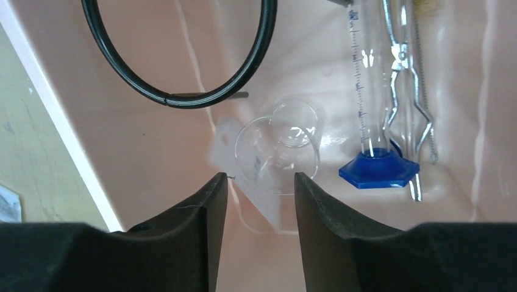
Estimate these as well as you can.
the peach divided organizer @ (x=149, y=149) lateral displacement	left 6 cm
